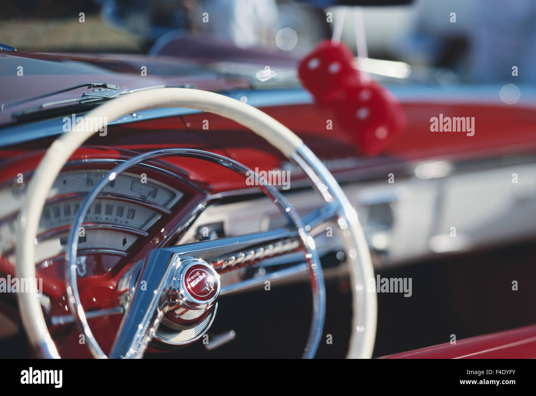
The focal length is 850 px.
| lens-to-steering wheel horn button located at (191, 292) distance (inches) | 39.7 |
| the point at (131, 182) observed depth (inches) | 43.1 |
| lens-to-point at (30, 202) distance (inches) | 35.9 |
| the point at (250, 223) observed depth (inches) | 52.8 |
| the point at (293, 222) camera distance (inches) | 43.9 |
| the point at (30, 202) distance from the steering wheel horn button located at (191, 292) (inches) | 8.6 |
